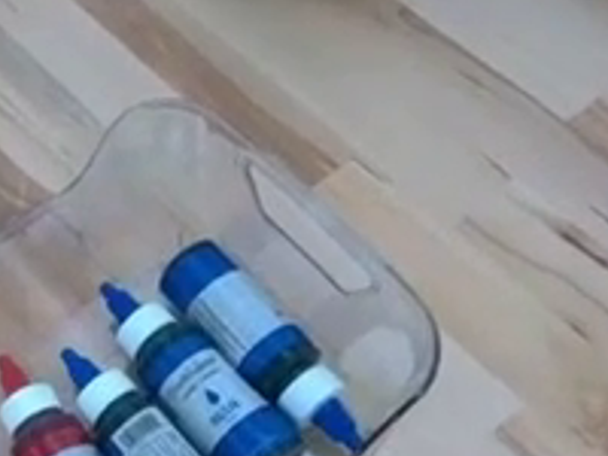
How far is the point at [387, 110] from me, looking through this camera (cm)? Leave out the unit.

56.6

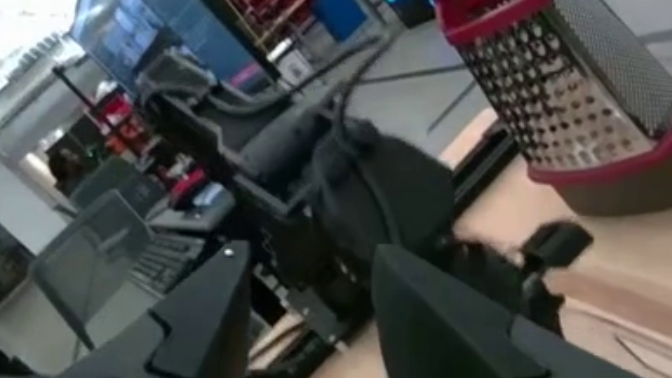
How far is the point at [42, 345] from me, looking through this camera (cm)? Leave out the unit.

421.5

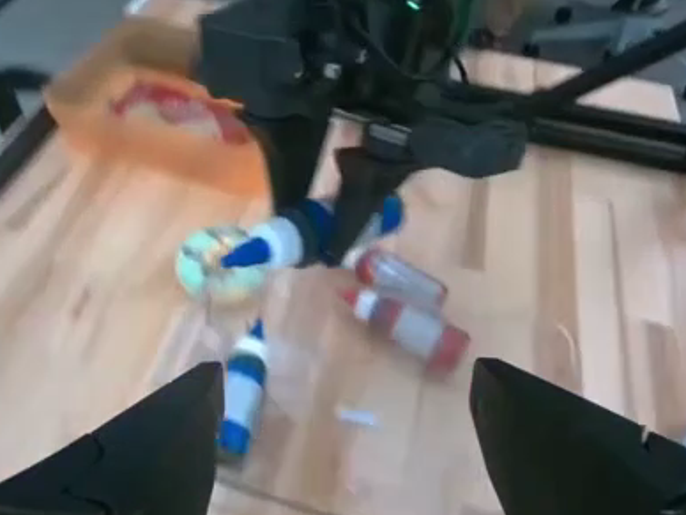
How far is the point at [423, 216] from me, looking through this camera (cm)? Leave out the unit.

61.4

